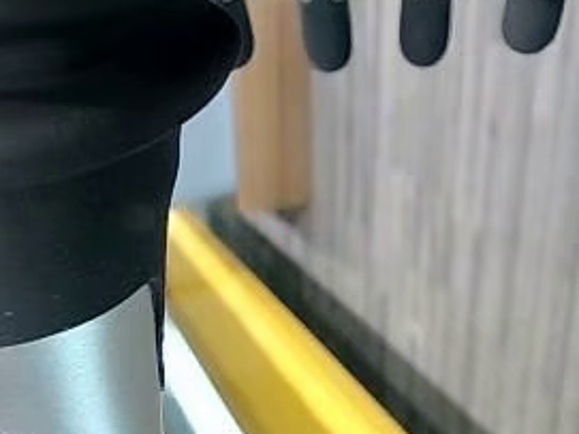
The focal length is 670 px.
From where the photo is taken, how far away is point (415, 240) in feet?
3.251

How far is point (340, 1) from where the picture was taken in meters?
0.178

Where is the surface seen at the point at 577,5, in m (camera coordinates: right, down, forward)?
(0.287, -0.211, 0.629)

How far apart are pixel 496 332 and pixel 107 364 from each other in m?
0.839

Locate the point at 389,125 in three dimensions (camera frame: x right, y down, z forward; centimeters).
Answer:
(15.1, -13.8, 99.5)

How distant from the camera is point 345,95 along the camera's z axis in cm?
110.2

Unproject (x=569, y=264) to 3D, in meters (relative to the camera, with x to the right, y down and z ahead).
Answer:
(0.309, 0.053, 0.715)

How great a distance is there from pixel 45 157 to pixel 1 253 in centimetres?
1.2

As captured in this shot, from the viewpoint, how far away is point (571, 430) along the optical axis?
770 millimetres

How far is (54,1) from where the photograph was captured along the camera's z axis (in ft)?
0.177

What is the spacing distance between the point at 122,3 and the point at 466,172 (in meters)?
0.827

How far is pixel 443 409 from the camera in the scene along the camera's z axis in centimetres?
101.5

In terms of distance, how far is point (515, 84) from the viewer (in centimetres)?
73.1

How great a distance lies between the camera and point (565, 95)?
26.31 inches

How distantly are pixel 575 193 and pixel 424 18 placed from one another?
57.1 cm

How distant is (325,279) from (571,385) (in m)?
0.601

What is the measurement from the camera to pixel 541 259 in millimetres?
755

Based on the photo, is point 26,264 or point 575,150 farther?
point 575,150

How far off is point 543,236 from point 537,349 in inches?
5.78

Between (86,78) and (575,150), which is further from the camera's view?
(575,150)
